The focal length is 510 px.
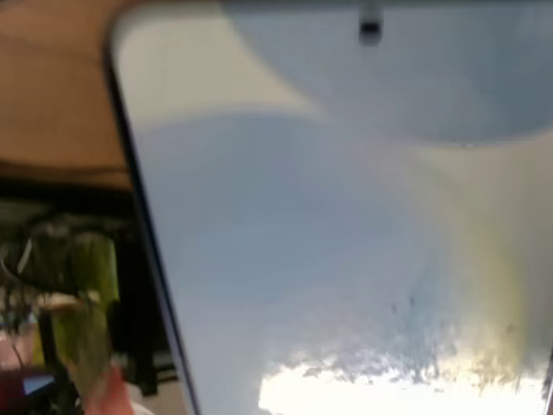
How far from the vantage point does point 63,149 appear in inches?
14.09

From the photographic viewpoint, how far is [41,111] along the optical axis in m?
0.300

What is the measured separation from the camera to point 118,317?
44.4cm

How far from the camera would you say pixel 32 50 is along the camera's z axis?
0.787 feet

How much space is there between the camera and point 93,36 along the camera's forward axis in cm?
23.4

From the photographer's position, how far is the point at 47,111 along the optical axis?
30.1 centimetres

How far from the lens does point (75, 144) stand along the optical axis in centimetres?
35.4

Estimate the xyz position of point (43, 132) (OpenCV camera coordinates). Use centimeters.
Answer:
(-14.1, -4.5, 32.9)

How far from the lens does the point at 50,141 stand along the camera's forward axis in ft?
1.128

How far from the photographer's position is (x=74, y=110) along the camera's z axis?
30.4cm
